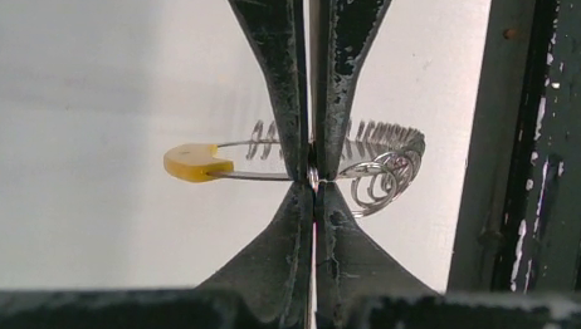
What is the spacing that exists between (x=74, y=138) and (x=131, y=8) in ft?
0.298

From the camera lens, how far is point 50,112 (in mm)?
352

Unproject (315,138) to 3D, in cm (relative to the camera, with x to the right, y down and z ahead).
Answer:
(0.6, -0.7, 13.7)

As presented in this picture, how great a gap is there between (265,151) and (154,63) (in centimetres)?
9.0

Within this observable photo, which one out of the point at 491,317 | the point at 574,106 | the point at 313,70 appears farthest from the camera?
the point at 574,106

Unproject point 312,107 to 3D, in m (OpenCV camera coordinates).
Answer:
(0.005, -0.014, 0.130)

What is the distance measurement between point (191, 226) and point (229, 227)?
2.4 centimetres

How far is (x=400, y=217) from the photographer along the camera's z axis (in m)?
0.349

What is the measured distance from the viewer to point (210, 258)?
359 millimetres

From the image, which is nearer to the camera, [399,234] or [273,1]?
[273,1]

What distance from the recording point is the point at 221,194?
0.353 metres

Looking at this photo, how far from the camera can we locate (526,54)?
0.338 meters

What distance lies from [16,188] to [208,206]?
12.4cm

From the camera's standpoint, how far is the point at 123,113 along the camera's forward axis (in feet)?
1.147

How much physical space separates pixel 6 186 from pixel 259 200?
6.44 inches

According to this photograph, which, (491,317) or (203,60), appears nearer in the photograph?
(491,317)

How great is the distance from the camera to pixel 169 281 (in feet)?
1.191

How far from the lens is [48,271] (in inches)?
14.44

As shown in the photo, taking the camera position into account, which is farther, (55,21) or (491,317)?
(55,21)

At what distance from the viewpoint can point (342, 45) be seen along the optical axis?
0.109m

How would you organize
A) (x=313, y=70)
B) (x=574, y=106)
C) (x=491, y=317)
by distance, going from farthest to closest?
(x=574, y=106) → (x=313, y=70) → (x=491, y=317)

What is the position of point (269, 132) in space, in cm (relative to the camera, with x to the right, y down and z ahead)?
(-1.3, -2.1, 34.6)

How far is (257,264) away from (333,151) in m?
0.053
